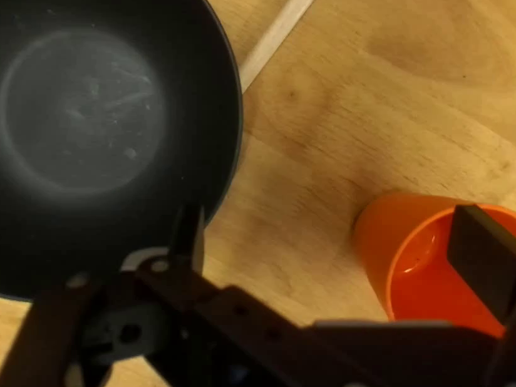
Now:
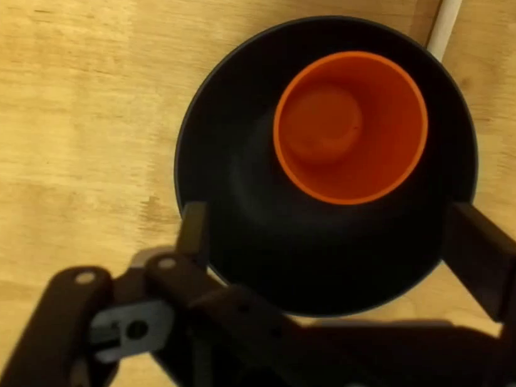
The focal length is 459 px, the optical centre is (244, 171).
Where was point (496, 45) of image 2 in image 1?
[338, 67]
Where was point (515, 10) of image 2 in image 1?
[371, 37]
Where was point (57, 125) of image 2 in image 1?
out of view
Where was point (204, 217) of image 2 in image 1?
on the gripper
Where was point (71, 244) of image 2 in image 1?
out of view
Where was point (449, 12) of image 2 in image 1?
[295, 5]
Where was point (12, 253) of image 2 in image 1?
out of view
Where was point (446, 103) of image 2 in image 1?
[225, 90]
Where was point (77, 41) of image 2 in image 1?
out of view
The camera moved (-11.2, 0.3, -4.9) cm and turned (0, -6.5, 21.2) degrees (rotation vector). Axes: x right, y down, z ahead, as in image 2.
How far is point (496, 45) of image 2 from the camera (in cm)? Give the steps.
Match in image 1: (338, 67)
Lens distortion: small
Without the rotation = (338, 67) rotated by (0, 6.5, -21.2) degrees = (347, 27)
Parallax in x = 347 − 496 = -149 px
Pixels from centre = 347 − 244 = 103 px
Depth = (focal length × move right − pixels from centre × move ahead) ÷ parallax = (459 × (-11.2) − 103 × (-4.9)) ÷ (-149) = (-5140.8 − (-504.7)) ÷ (-149) = -4636.1 ÷ (-149) = 31.1 cm
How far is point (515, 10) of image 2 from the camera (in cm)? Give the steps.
Match in image 1: (371, 37)
Lens distortion: small
Without the rotation = (371, 37) rotated by (0, 6.5, -21.2) degrees = (368, -15)
Parallax in x = 368 − 515 = -147 px
Pixels from centre = 368 − 244 = 124 px
Depth = (focal length × move right − pixels from centre × move ahead) ÷ parallax = (459 × (-11.2) − 124 × (-4.9)) ÷ (-147) = (-5140.8 − (-607.6)) ÷ (-147) = -4533.2 ÷ (-147) = 30.8 cm
